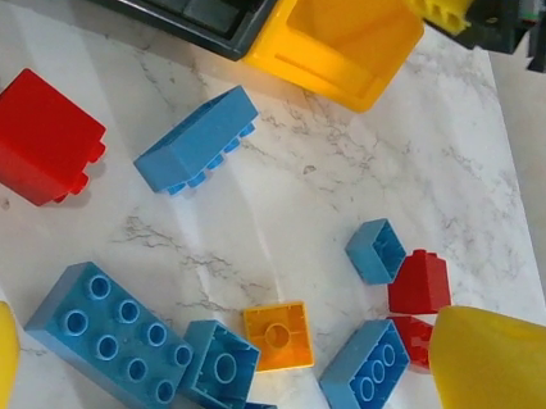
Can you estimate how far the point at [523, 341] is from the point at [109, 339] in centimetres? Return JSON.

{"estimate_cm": 15.1}

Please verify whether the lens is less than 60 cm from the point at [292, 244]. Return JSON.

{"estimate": true}

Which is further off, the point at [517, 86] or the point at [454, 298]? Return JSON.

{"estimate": "point at [517, 86]"}

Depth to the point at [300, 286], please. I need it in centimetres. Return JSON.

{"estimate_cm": 31.2}

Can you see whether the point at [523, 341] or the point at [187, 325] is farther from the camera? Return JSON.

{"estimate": "point at [187, 325]"}

